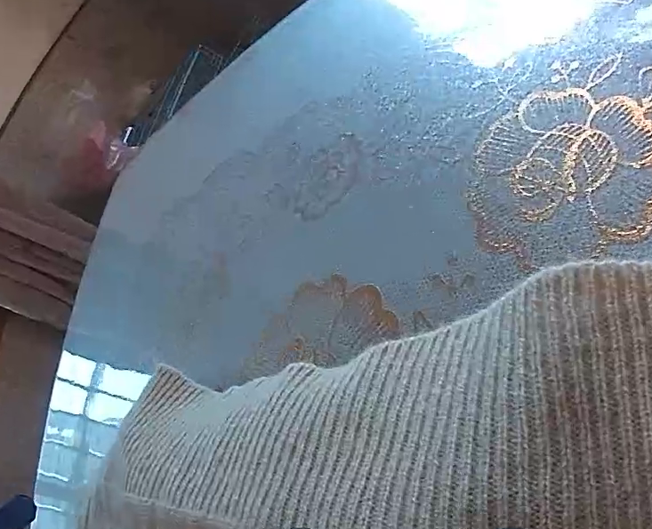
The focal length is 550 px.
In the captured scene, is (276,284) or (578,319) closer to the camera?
(578,319)

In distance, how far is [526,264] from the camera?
16.6 centimetres

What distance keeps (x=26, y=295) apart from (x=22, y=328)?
162mm

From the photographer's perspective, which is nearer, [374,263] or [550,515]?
[550,515]

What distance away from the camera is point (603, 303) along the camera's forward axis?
0.121m

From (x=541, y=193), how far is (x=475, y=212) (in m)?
0.027

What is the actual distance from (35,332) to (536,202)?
1878mm

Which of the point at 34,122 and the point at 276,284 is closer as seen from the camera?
the point at 276,284

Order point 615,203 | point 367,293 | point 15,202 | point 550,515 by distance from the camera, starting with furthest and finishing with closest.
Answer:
1. point 15,202
2. point 367,293
3. point 615,203
4. point 550,515

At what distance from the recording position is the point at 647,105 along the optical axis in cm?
15.5

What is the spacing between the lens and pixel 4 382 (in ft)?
5.193

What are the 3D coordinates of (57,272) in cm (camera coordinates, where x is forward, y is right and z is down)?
(164.0, -87.7, -1.9)

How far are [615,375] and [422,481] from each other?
55 mm

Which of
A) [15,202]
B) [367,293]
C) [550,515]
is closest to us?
[550,515]

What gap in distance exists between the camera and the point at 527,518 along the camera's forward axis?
0.108 meters

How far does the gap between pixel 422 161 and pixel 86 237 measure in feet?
5.464

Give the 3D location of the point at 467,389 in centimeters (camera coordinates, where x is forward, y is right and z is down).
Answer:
(13.4, 3.6, 3.2)

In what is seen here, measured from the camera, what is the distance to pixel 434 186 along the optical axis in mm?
215

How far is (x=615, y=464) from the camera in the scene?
10.2cm

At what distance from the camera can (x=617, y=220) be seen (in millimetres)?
147

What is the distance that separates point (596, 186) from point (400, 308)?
84 millimetres

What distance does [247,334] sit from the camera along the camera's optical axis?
0.897 feet

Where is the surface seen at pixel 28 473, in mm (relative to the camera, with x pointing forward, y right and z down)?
(1533, -1022, 617)
